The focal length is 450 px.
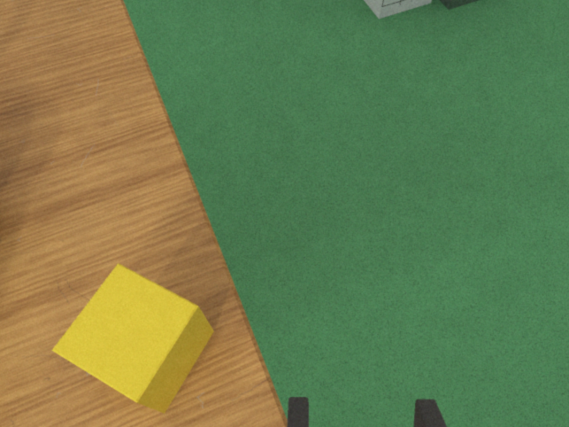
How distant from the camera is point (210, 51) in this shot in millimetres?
1450

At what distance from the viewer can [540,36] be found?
1.452 meters

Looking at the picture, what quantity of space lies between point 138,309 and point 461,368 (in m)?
0.938

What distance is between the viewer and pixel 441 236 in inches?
43.90

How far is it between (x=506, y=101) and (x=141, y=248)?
53.09 inches

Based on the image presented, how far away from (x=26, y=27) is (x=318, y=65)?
116.3cm

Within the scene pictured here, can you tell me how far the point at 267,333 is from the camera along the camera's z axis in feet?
3.313

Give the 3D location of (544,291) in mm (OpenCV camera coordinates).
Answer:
(604, 180, 1041)

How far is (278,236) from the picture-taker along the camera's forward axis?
1125mm

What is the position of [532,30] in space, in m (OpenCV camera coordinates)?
(0.815, -0.601, 1.467)

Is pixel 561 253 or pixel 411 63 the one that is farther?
pixel 411 63

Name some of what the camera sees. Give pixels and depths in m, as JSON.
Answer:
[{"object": "block", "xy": [137, 338], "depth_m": 0.181}]

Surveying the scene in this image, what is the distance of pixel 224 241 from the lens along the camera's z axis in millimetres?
1122

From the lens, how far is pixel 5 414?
8.16 inches

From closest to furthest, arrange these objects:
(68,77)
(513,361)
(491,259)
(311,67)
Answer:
(68,77), (513,361), (491,259), (311,67)

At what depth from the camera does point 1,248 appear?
248 millimetres

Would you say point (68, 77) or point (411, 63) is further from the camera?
point (411, 63)

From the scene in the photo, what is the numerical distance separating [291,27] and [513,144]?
788mm
